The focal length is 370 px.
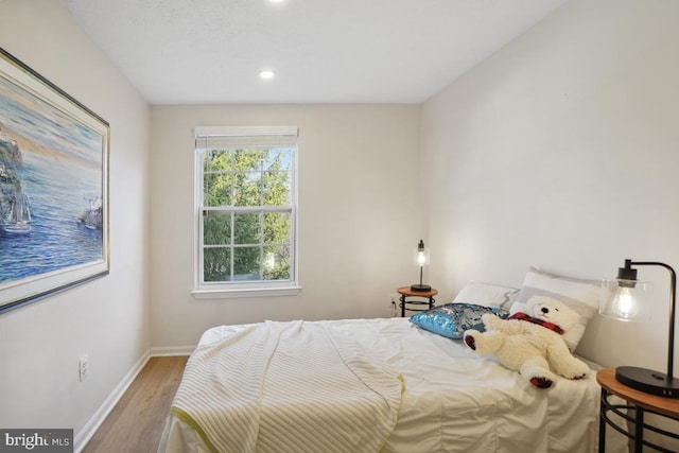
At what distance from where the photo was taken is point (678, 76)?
1521mm

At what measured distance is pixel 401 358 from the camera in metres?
2.01

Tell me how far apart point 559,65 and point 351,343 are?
6.59ft

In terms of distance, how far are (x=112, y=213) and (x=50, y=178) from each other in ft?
2.81

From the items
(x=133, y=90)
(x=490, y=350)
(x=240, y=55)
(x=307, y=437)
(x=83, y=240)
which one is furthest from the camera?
(x=133, y=90)

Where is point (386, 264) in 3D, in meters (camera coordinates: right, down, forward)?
(0.49, 0.40, 3.84)

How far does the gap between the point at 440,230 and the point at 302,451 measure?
8.06 feet

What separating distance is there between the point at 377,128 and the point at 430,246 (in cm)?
132

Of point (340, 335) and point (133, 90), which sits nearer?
point (340, 335)

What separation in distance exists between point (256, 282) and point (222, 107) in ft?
5.92

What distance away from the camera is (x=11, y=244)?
1587 mm

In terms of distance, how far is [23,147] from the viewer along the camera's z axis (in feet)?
5.48

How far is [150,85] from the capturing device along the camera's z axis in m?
3.12

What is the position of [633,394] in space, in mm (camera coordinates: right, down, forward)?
(1062, 605, 1328)

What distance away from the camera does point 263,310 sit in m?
3.74

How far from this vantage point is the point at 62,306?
1971mm

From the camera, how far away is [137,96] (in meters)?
3.23

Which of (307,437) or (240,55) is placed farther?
(240,55)

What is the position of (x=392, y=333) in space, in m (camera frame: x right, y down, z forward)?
(0.35, 0.71, 2.43)

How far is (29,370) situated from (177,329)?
1981 mm

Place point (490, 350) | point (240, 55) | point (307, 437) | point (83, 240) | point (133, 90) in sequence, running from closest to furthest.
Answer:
point (307, 437)
point (490, 350)
point (83, 240)
point (240, 55)
point (133, 90)

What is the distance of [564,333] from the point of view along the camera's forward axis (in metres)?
1.82

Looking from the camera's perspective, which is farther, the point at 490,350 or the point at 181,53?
the point at 181,53
